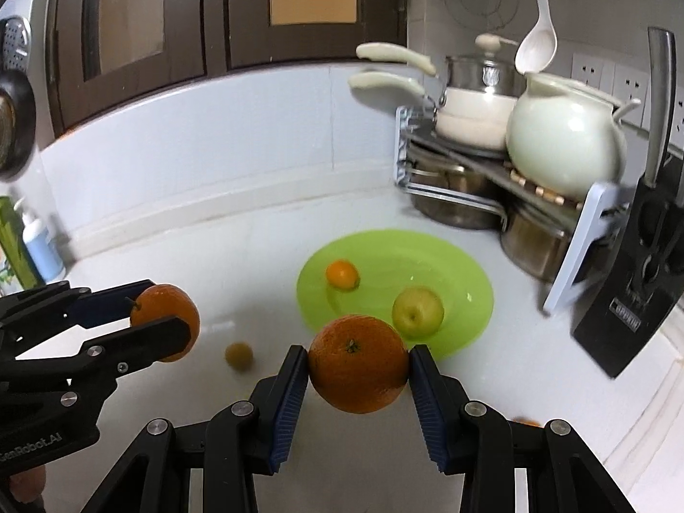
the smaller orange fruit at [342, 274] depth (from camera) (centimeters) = 32.9
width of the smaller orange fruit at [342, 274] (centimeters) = 3.7
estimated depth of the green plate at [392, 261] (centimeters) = 38.7
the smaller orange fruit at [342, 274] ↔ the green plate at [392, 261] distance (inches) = 3.4
